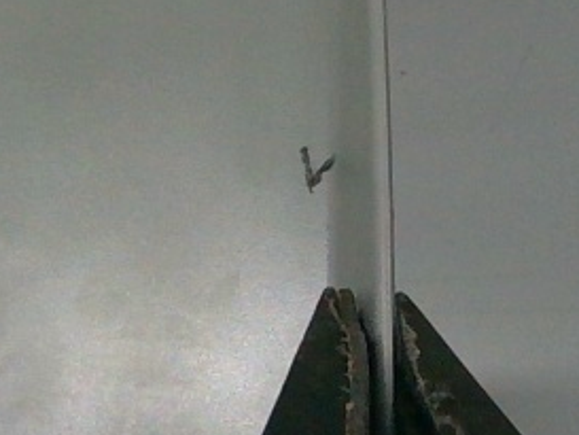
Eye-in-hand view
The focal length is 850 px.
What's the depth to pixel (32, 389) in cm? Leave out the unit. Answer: 11.5
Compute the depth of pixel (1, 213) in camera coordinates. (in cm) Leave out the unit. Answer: 12.5
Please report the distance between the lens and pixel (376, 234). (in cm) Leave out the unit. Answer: 9.3
